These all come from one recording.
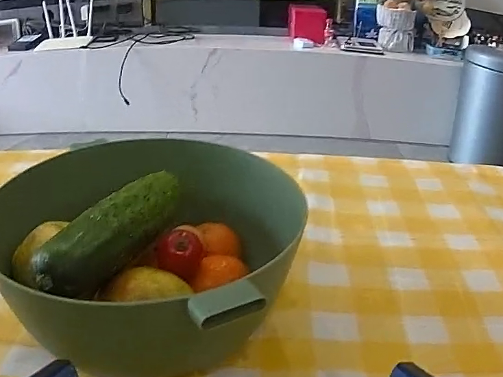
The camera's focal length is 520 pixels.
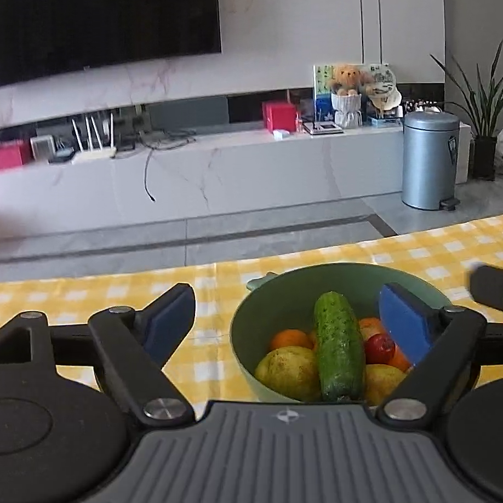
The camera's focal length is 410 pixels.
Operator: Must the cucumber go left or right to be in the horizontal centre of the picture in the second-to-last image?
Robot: Right.
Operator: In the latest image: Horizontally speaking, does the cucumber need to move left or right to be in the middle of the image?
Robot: Left.
